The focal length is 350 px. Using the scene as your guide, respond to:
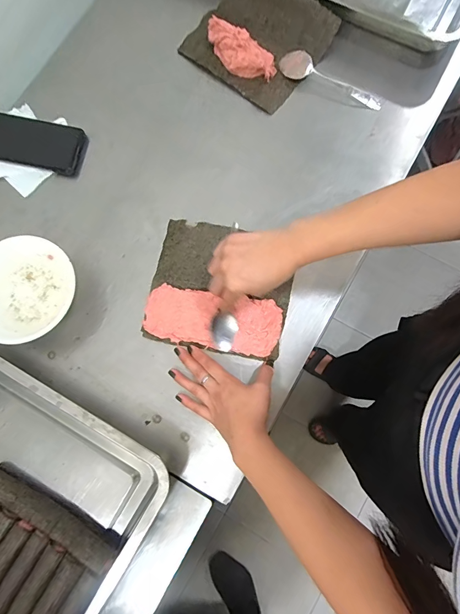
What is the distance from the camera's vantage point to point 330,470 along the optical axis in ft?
3.766

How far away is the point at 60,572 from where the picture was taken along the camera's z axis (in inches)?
16.30

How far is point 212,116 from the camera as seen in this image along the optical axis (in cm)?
57.3

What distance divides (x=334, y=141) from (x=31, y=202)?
18.66 inches

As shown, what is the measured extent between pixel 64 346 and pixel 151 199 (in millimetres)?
249

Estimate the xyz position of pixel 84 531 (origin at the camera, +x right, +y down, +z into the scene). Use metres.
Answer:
(-0.181, 0.282, 0.436)

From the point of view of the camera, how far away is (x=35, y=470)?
47.3 centimetres

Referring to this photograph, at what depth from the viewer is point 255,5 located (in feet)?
1.965

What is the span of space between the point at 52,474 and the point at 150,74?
61.6 centimetres

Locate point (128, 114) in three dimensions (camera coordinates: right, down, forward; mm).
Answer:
(-154, -294, 582)

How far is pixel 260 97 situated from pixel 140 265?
32.4 cm

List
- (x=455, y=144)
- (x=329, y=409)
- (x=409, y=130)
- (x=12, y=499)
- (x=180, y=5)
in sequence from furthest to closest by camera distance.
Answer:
(x=455, y=144) > (x=329, y=409) > (x=180, y=5) > (x=409, y=130) > (x=12, y=499)

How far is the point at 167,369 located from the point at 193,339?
0.179 ft

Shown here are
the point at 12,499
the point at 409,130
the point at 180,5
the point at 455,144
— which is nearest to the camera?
the point at 12,499

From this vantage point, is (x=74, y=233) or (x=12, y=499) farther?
(x=74, y=233)

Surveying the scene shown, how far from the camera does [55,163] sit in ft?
1.912

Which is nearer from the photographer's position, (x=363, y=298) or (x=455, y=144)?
(x=363, y=298)

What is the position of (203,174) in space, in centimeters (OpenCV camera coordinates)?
(-3.8, -19.9, 55.4)

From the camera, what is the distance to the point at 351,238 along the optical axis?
0.348m

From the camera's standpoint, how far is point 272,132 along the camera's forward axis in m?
0.562

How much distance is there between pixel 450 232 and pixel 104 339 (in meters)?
0.442

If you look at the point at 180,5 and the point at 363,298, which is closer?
the point at 180,5

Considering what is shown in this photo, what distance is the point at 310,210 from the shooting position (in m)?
0.522
